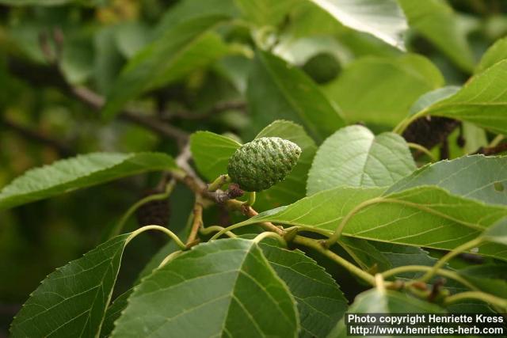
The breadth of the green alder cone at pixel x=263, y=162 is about 1.4 cm.
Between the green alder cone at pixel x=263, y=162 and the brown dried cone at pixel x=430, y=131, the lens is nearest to the green alder cone.
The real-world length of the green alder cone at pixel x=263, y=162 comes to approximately 2.2 cm.
